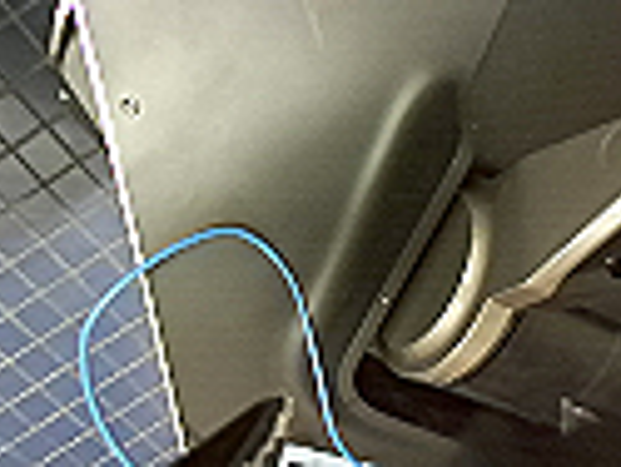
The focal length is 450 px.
Is the spot at (603,330) set back farther from the camera than the spot at (270,380)? Return JSON. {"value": false}
I want to know how far the spot at (245,345) is from the camera. I need it in mm. Roughly is fine. Return JSON. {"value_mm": 293}
Give me the range from the camera to the spot at (196,355). I need it in mm. Roughly is fine. Return JSON. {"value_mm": 288}
What's the range from the camera to the spot at (166,231) (mm)? Roughly is fine. Return JSON. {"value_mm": 271}
Depth of the spot at (439,176) from the viewer (mm)? Roughly is fine. Return JSON. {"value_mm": 254}
Work out how far the spot at (360,151) is from the camera's viewpoint. I need it in mm. Roughly is fine. Return JSON. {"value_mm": 284}
Please give distance of the spot at (270,380) from the spot at (439,176). I need it in mm. Roughly is fine. Return JSON. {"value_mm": 173}
